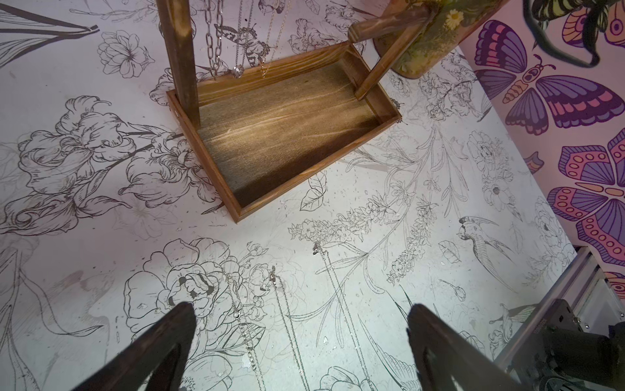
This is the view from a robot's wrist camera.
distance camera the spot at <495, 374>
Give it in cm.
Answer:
About 6.2 centimetres.
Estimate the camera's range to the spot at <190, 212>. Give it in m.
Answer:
Roughly 0.243 metres.
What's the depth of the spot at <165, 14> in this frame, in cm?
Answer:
It's about 15.0 centimetres away.
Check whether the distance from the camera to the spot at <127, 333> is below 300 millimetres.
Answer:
yes
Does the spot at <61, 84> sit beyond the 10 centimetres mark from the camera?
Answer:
yes
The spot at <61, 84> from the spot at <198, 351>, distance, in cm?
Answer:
Looks like 29.9 centimetres.
